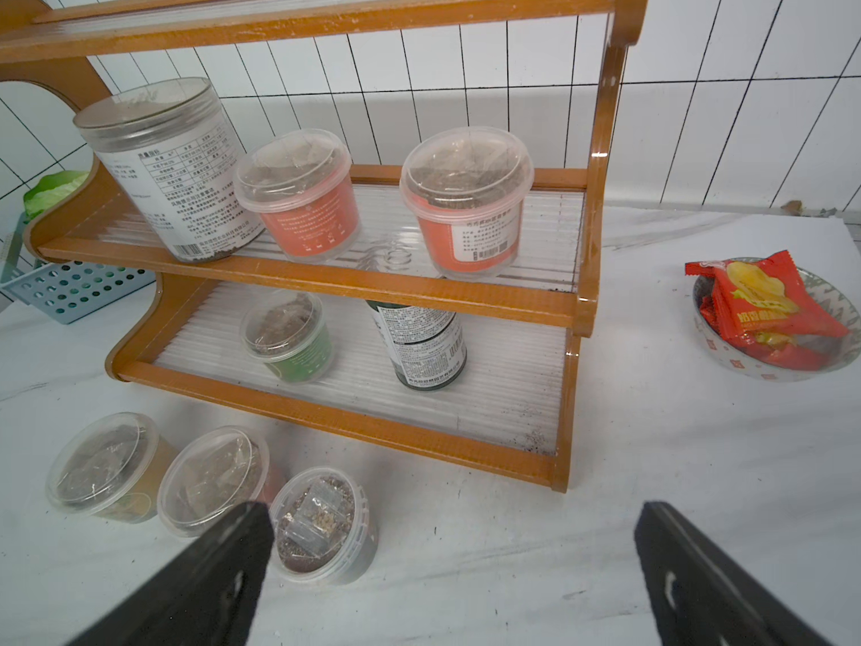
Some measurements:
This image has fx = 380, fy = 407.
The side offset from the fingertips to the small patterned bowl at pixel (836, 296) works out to 324 mm right.
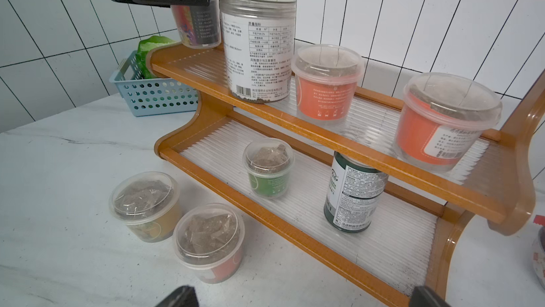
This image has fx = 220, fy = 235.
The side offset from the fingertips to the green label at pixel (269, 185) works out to 57 mm left.
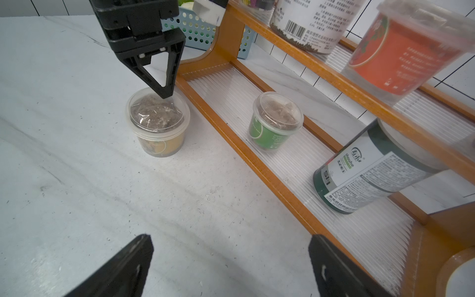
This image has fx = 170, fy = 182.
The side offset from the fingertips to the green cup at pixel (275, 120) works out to 60 mm right.
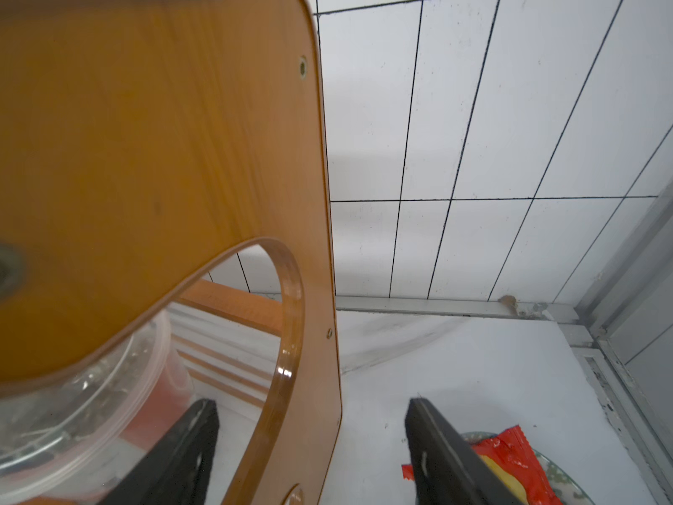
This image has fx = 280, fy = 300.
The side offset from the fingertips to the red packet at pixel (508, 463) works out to 135 mm right.
